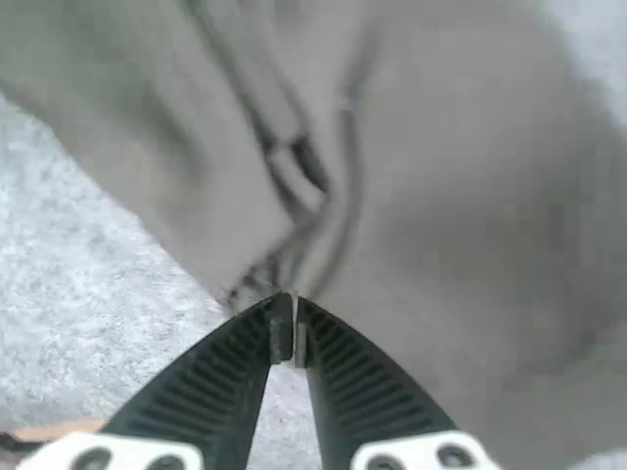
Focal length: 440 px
closer one? the spot at pixel [213, 82] / the spot at pixel [567, 255]
Tell me briefly.
That would be the spot at pixel [213, 82].
Depth reading at the olive shirt at [441, 195] in m? Tell me briefly.
The camera is 0.16 m from the olive shirt at [441, 195].
How much distance separates the camera from the spot at pixel [592, 363] in m? Tell me briefly.
I'd estimate 0.19 m.
